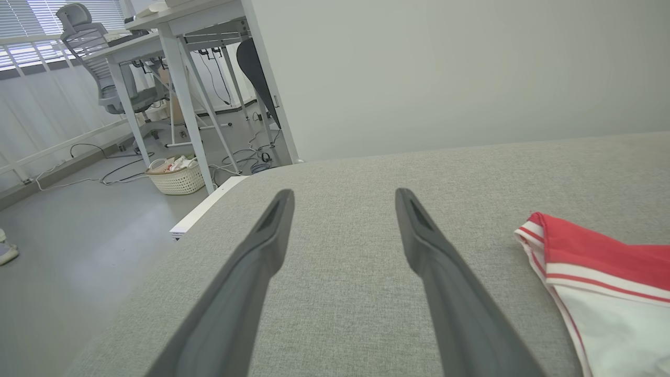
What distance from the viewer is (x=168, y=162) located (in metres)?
1.500

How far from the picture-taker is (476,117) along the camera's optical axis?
64.6 centimetres

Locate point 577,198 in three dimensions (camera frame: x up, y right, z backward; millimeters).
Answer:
(-22, 276, -284)

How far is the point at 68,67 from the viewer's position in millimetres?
2489

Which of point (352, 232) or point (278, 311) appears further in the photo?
point (352, 232)

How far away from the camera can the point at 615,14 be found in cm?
46.7

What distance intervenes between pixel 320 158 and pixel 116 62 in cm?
145.9

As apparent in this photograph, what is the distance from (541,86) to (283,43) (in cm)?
63.6

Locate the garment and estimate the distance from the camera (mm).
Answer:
(601, 262), 187 mm

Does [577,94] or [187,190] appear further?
[187,190]

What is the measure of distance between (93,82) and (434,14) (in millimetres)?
3655

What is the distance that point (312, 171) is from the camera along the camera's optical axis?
1.649ft

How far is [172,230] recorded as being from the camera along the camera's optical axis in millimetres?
801

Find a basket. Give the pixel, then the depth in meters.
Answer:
(175, 175), 1.364 meters

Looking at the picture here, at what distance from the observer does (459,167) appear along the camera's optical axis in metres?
0.394

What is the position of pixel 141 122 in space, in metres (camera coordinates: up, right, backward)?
(0.613, -2.122, -2.716)

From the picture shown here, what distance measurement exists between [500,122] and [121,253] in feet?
5.339

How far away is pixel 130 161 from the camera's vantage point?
2.445 meters

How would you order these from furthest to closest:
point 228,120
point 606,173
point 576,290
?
1. point 228,120
2. point 606,173
3. point 576,290
